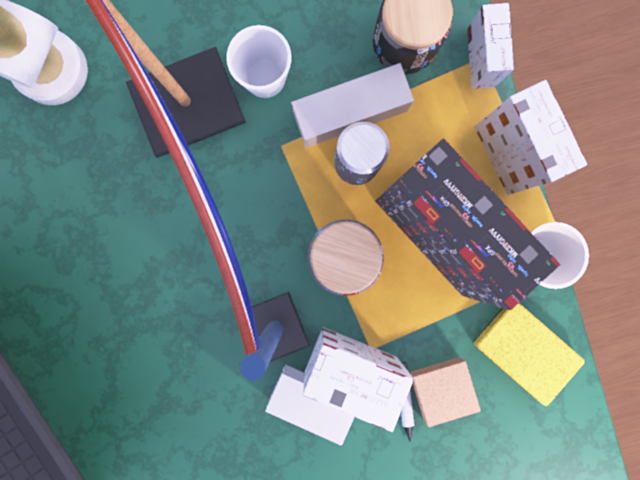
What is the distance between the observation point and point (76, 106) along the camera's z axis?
0.883 m

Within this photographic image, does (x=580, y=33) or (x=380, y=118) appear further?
(x=580, y=33)

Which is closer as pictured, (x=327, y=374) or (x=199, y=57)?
(x=327, y=374)

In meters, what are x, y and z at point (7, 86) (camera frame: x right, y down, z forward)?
(-0.372, -0.183, 0.883)

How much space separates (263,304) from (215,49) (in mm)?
304

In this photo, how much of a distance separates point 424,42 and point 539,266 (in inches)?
10.60

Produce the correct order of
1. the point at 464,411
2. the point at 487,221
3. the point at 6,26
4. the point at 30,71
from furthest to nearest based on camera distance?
1. the point at 464,411
2. the point at 30,71
3. the point at 6,26
4. the point at 487,221

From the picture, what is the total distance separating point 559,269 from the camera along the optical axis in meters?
0.851

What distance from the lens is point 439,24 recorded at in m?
0.770

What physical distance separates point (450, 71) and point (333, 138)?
0.161 meters

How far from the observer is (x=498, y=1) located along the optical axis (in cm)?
151.2

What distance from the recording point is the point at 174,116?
86.8cm

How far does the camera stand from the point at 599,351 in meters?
1.499

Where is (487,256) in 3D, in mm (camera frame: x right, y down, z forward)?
(148, 15, 654)

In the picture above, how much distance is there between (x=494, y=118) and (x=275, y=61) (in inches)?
10.46

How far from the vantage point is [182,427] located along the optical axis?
87.6cm

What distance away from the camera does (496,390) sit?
34.56 inches
